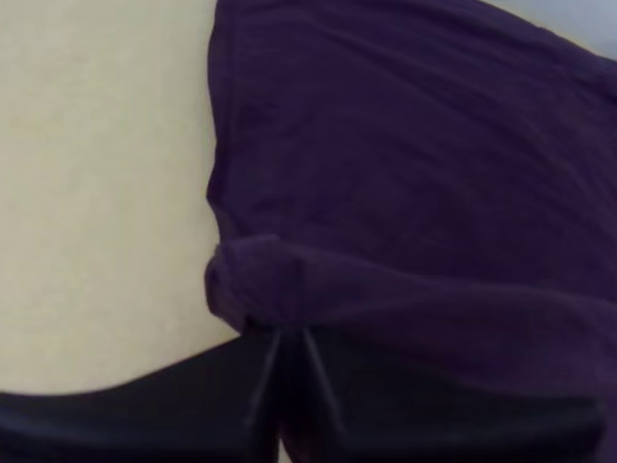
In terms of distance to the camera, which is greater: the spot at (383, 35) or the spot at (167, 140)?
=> The spot at (383, 35)
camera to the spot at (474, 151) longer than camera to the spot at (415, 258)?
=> Yep
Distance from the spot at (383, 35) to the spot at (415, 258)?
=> 18.3 cm
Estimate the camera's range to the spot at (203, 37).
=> 29.2 cm
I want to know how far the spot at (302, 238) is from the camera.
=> 24.2 cm
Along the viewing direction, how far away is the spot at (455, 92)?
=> 31.4 cm
